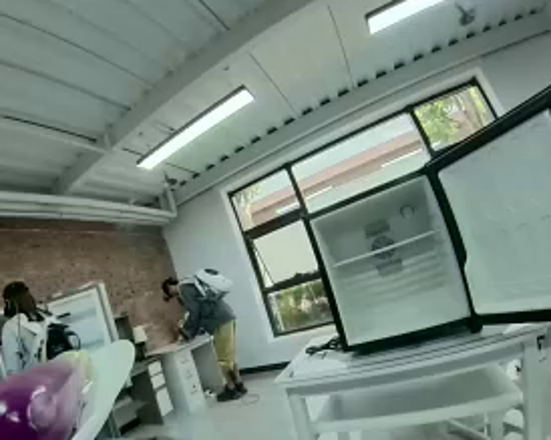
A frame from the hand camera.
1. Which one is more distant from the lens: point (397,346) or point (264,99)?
point (264,99)
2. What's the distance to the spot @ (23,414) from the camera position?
0.08 m
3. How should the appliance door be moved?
Swing it gently along its hinge.
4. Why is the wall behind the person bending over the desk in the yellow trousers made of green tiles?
The wall isn't green tile; it is brown brick, next to a white wall.
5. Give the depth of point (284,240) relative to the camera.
4.14 m
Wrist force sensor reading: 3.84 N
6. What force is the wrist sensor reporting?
The wrist sensor is reporting 3.84 N.
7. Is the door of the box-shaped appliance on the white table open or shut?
Its door is wide open.
